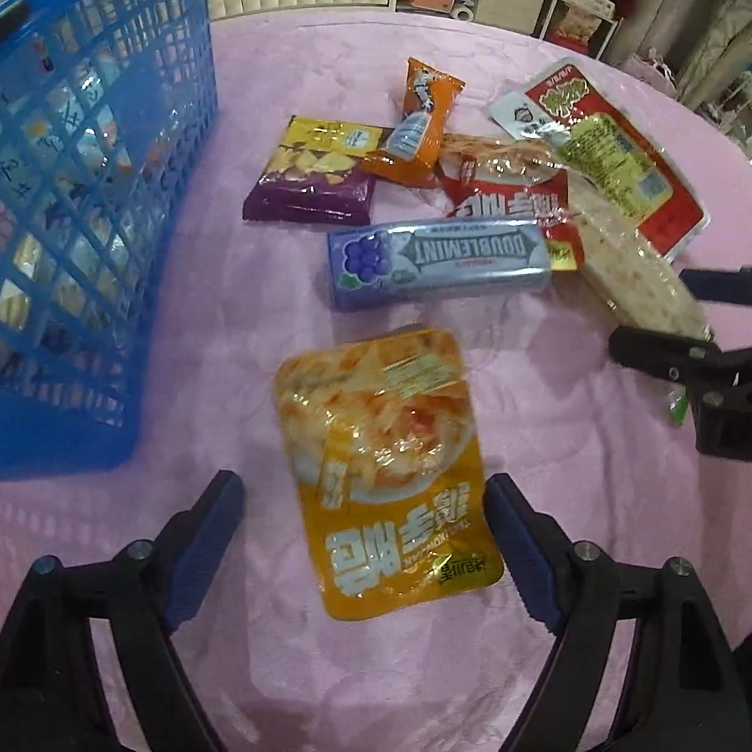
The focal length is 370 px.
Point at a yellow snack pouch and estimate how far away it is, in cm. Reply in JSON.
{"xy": [384, 465], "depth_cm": 10.8}
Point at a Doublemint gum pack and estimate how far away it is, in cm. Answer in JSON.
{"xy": [439, 264], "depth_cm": 11.1}
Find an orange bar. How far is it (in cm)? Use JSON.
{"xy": [424, 120], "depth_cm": 13.4}
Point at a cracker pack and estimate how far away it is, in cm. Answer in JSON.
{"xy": [635, 276], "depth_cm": 12.7}
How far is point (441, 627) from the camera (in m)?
0.10
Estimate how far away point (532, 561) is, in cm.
7.3
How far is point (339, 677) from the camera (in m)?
0.09
